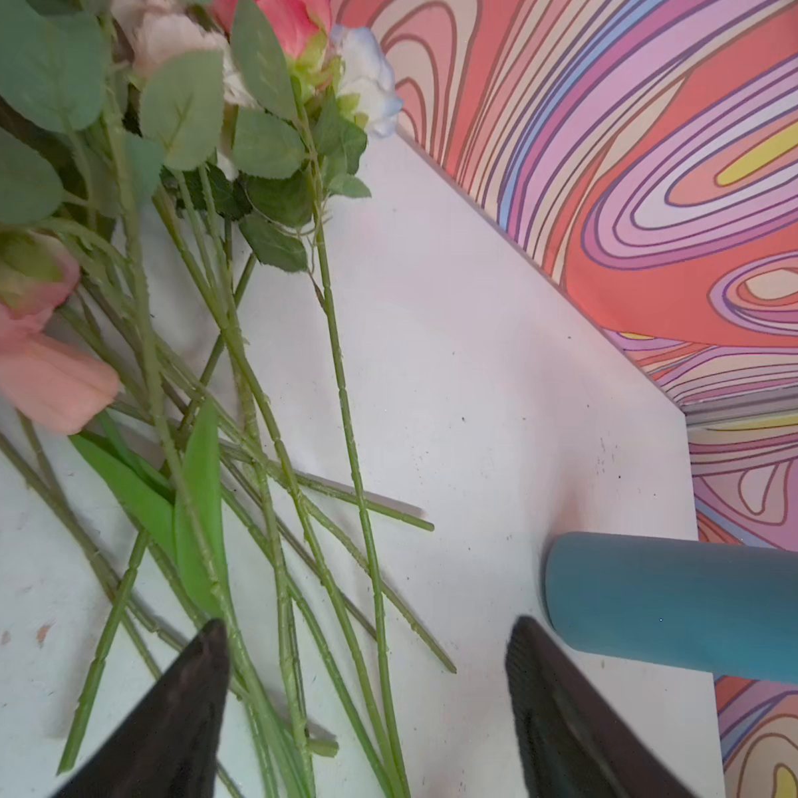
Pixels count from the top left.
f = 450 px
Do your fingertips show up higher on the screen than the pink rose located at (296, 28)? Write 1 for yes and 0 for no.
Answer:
0
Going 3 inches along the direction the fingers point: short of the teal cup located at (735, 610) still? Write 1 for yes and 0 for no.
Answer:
1
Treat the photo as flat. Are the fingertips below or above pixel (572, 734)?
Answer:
above
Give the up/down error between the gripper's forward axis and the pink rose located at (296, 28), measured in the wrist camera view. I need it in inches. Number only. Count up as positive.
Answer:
+6
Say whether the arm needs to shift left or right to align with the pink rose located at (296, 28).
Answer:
left
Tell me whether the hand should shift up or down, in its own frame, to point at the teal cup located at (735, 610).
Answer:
down
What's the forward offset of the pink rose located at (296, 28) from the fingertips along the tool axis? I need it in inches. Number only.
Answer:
10
